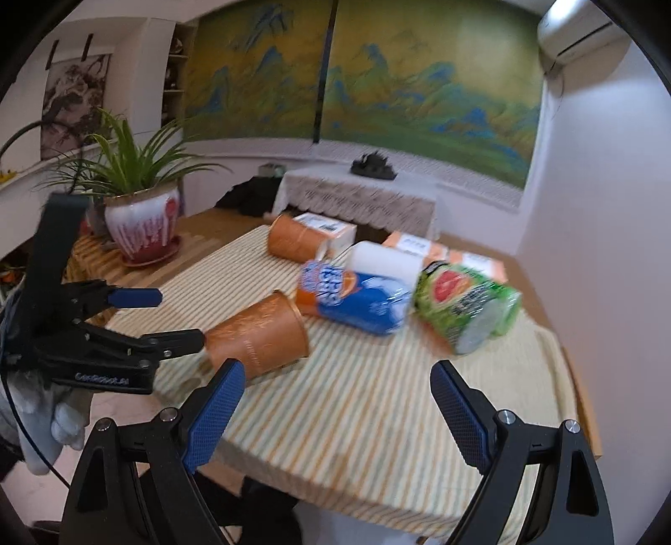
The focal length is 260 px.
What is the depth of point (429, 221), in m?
1.00
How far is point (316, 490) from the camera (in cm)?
16.0
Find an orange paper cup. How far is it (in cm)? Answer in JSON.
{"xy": [266, 336], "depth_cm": 20.8}
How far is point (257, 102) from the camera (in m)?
1.56
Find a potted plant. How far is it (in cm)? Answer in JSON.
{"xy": [136, 178], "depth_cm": 33.0}
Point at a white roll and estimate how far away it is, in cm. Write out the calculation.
Position in the image: (369, 258)
Edge pixels: (350, 251), (419, 274)
Apparent size = √((419 - 350)² + (274 - 251)²) = 73 px
True size ≈ 9.6 cm
Distance = focal length × true size / apparent size = 260 × 9.6 / 73 = 34.2 cm
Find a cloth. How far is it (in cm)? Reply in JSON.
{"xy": [346, 430], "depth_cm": 20.0}
